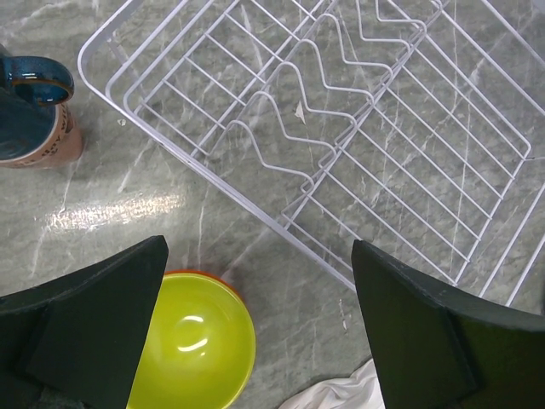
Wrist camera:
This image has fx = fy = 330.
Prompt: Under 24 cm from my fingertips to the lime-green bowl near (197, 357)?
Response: Yes.

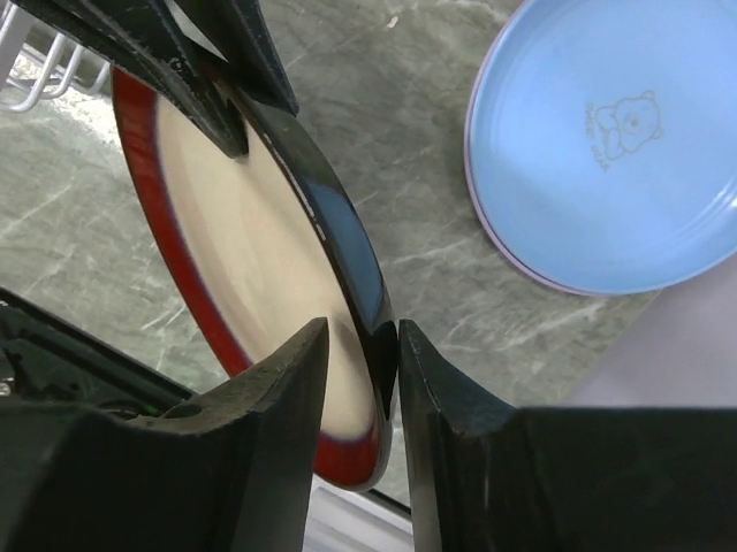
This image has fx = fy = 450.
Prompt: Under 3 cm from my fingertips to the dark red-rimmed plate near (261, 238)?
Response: No.

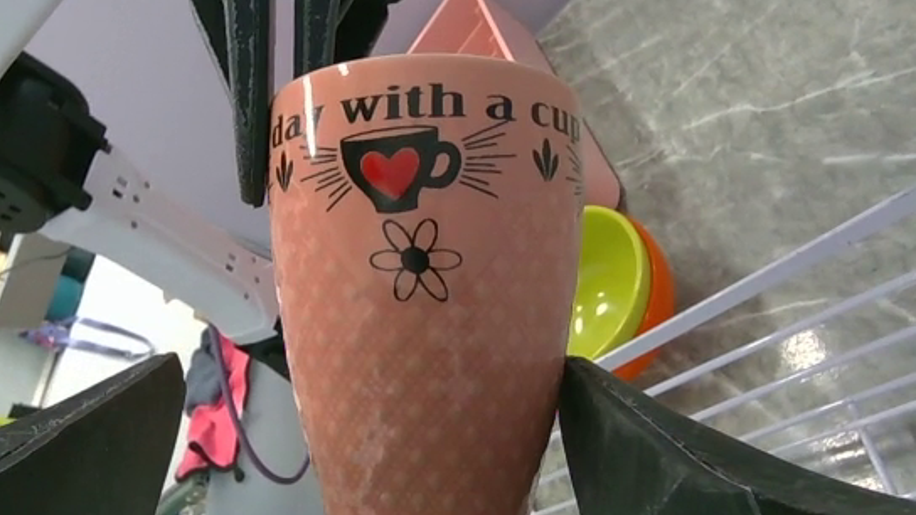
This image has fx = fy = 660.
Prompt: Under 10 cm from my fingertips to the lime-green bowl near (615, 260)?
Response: No.

